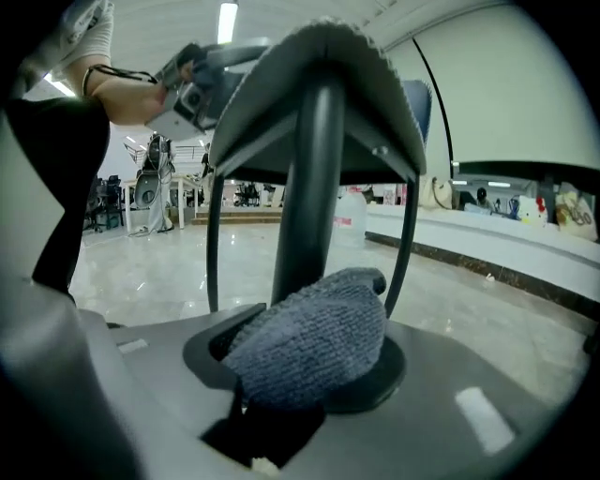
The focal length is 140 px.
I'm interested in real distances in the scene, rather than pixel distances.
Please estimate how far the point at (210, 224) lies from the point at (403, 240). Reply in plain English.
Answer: The 3D distance between the point at (210, 224) and the point at (403, 240) comes to 441 millimeters.
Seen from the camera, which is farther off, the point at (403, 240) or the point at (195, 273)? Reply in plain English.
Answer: Given the point at (403, 240) and the point at (195, 273), the farther one from the lens is the point at (195, 273).
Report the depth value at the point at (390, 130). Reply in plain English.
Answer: The point at (390, 130) lies at roughly 112 millimeters from the camera.
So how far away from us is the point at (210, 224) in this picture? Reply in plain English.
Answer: The camera sees the point at (210, 224) at a depth of 301 millimeters.
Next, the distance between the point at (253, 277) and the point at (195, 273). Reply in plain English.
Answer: Going straight from the point at (253, 277) to the point at (195, 273) covers 293 millimeters.
